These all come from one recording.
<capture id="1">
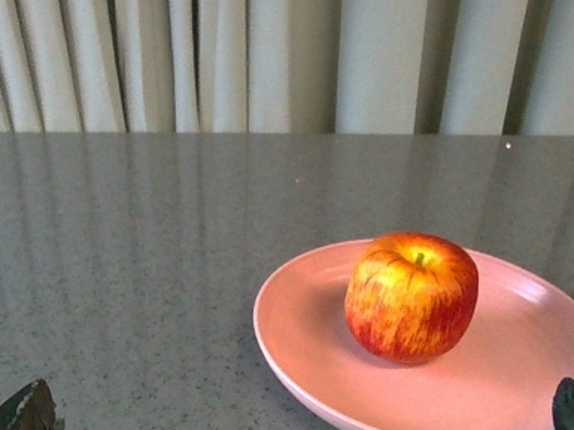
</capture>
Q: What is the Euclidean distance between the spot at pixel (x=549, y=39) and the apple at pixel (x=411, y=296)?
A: Close to 53.5 centimeters.
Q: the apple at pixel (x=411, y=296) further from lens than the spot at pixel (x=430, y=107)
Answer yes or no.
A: No
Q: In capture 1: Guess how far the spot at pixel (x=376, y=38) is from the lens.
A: 68.9 centimeters.
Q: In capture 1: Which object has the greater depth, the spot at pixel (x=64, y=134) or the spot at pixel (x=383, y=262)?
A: My answer is the spot at pixel (x=64, y=134).
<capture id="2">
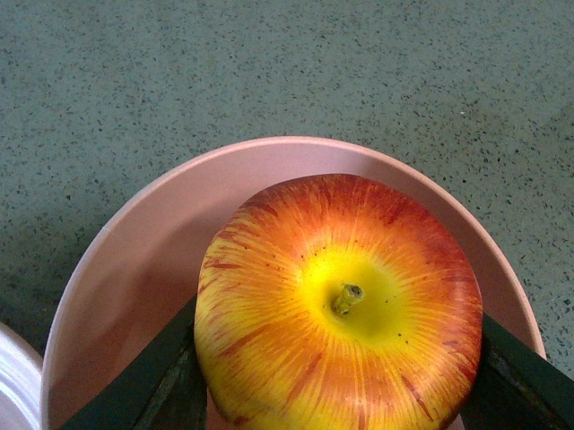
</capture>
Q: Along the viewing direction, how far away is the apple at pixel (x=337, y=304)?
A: Depth: 7.4 centimeters.
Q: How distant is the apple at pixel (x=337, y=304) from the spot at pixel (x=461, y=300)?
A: approx 2.6 centimeters
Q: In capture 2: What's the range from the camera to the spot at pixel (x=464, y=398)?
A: 7.1 centimeters.
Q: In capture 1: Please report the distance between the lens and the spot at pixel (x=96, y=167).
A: Maybe 60.9 centimeters.
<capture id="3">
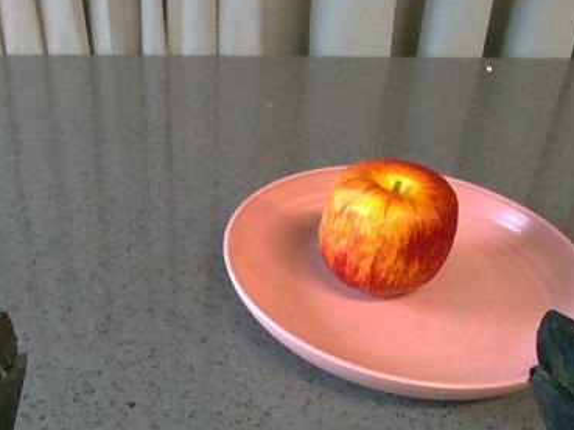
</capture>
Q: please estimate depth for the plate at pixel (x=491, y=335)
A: I'd estimate 33.1 centimeters.
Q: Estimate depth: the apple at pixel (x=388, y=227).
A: I'd say 31.1 centimeters.
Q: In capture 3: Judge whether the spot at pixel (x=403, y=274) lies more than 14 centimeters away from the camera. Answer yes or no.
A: Yes
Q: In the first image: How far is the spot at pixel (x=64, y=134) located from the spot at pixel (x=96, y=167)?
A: 12.3 centimeters or so.
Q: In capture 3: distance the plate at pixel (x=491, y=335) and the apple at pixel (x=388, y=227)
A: I'd say 8.0 centimeters.
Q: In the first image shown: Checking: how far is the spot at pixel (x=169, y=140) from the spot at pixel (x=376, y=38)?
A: approx 26.1 centimeters
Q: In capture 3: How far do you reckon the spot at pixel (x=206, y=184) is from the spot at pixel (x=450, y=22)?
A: I get 41.9 centimeters.
